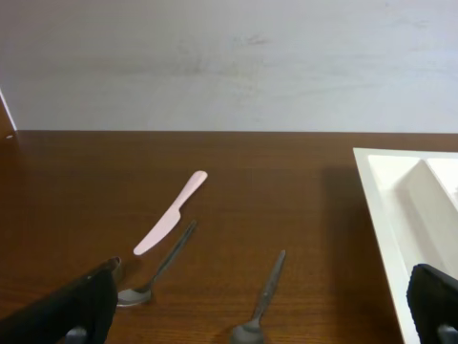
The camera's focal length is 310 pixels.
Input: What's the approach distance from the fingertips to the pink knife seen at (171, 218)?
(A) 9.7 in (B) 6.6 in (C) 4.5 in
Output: (A) 9.7 in
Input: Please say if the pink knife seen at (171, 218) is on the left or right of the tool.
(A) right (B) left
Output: (B) left
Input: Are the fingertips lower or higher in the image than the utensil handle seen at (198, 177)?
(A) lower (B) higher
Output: (A) lower
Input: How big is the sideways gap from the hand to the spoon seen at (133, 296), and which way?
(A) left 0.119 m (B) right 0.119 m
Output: (A) left 0.119 m
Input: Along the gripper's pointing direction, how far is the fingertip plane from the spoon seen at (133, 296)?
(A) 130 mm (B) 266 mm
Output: (A) 130 mm
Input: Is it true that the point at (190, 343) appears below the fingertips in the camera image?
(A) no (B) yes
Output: (B) yes
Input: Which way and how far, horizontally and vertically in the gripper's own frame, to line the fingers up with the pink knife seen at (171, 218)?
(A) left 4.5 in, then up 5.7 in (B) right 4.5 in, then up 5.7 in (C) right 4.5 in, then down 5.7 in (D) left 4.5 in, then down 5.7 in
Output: (D) left 4.5 in, then down 5.7 in
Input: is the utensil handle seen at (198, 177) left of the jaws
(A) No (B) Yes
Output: (B) Yes
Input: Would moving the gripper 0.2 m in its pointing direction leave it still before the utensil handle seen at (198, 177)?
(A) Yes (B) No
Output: (A) Yes
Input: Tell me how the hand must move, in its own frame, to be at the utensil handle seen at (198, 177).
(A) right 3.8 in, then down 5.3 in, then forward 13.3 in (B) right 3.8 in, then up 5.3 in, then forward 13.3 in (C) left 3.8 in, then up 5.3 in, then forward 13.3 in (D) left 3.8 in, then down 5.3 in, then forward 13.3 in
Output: (D) left 3.8 in, then down 5.3 in, then forward 13.3 in
